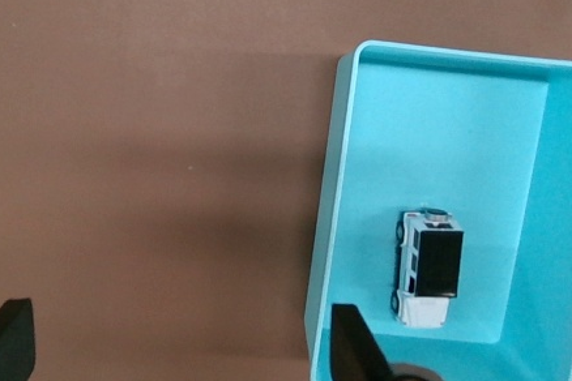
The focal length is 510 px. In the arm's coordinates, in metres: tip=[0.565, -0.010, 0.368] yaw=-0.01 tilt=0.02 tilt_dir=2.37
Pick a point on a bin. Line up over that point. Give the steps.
Bin: pixel (328, 208)
Spot straight below the gripper: (212, 153)
Gap right in the image ≈ 0.109 m
Gap up in the image ≈ -0.044 m
Image right, in the arm's axes = (cos(yaw), sin(yaw)) = (cos(-0.01), sin(-0.01)) = (1.000, -0.010)
Image up, in the arm's axes = (-sin(yaw), cos(yaw)) = (0.010, 1.000)
Move = gap right × image right + gap up × image up = 0.109 × (1.000, -0.010) + (-0.044) × (0.010, 1.000) = (0.109, -0.045) m
New position = tip + move = (0.565, -0.010) + (0.109, -0.045) = (0.674, -0.055) m
Distance to move = √(0.109² + (-0.045)²) = 0.118 m
Lined up before moving (within 0.02 m)? 0.118 ≥ 0.02, so no
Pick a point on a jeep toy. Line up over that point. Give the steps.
Jeep toy: pixel (429, 268)
Spot straight below the gripper: (212, 153)
Gap right in the image ≈ 0.214 m
Gap up in the image ≈ -0.111 m
Image right, in the arm's axes = (cos(yaw), sin(yaw)) = (cos(-0.01), sin(-0.01)) = (1.000, -0.010)
Image up, in the arm's axes = (-sin(yaw), cos(yaw)) = (0.010, 1.000)
Move = gap right × image right + gap up × image up = 0.214 × (1.000, -0.010) + (-0.111) × (0.010, 1.000) = (0.213, -0.113) m
New position = tip + move = (0.565, -0.010) + (0.213, -0.113) = (0.778, -0.123) m
Distance to move = √(0.213² + (-0.113)²) = 0.241 m
Lined up before moving (within 0.02 m)? 0.241 ≥ 0.02, so no
